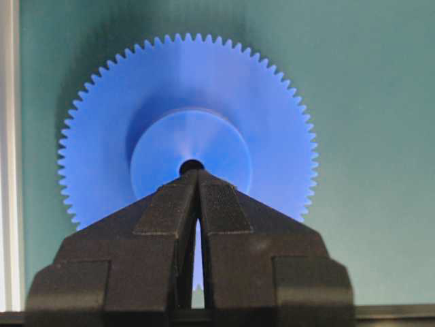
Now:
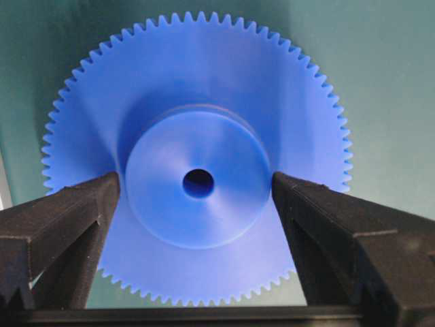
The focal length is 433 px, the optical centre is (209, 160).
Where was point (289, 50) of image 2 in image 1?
[268, 71]
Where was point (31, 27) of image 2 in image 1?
[63, 39]
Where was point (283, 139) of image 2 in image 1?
[261, 141]
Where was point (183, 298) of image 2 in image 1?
hidden
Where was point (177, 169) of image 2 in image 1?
[176, 158]
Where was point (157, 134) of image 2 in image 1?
[161, 127]
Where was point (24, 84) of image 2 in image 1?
[50, 85]
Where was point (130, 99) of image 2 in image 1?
[141, 99]
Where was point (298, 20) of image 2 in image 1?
[275, 50]
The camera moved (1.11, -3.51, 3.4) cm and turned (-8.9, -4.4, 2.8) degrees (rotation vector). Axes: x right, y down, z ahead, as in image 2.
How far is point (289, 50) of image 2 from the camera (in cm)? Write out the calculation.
Same point in image 1: (268, 71)
Lens distortion: small
Corrected for the turn = (268, 71) rotated by (8.9, 4.4, -2.8) degrees = (300, -8)
Shift in y = -8 - 50 = -58 px
Pixels from centre = -8 - 160 = -168 px
Depth = (focal length * move down - pixels from centre * move ahead) / shift = (433 * (-3.51) - (-168) * 3.4) / (-58) = (-1519.83 - (-571.2)) / (-58) = -948.63 / (-58) = 16.4 cm
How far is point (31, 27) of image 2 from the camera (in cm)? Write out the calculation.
Same point in image 1: (63, 39)
Lens distortion: small
Corrected for the turn = (63, 39) rotated by (8.9, 4.4, -2.8) degrees = (85, -27)
Shift in x = 85 - 31 = 54 px
Pixels from centre = 85 - 209 = -124 px
Depth = (focal length * move right - pixels from centre * move ahead) / shift = (433 * 1.11 - (-124) * 3.4) / 54 = (480.63 - (-421.6)) / 54 = 902.23 / 54 = 16.7 cm
